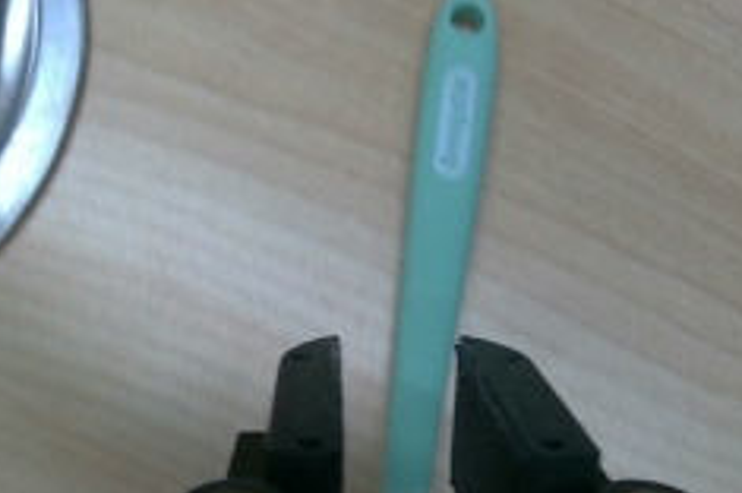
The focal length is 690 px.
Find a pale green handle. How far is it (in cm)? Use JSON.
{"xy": [459, 58], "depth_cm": 14.6}
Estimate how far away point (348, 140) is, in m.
0.15
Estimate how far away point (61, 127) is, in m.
0.14
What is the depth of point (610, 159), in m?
0.15
